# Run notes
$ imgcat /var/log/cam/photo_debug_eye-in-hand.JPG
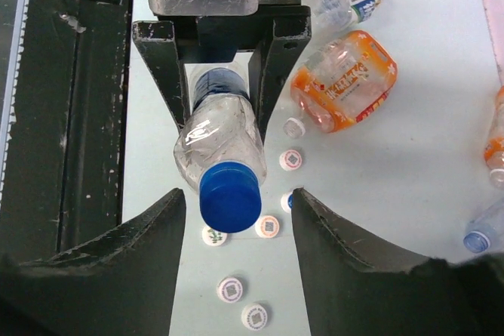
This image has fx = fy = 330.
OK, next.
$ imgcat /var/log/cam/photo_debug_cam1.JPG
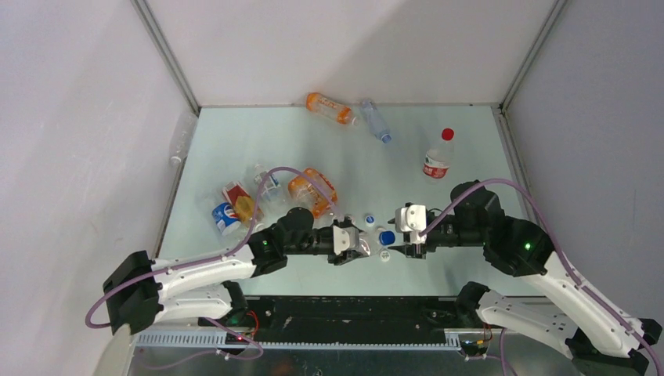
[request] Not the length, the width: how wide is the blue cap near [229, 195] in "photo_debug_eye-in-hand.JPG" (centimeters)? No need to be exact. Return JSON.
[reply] {"estimate_cm": 3}
